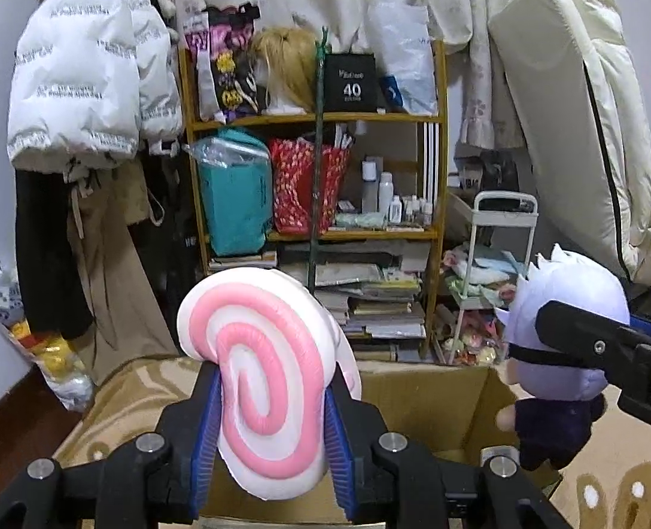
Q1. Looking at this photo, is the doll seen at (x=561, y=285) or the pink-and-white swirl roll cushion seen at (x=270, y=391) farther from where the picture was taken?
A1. the doll

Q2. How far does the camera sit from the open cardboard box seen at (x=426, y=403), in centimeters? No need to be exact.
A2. around 32 cm

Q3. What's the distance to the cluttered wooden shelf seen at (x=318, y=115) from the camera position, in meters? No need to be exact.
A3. around 0.88 m

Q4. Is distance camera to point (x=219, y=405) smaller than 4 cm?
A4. no

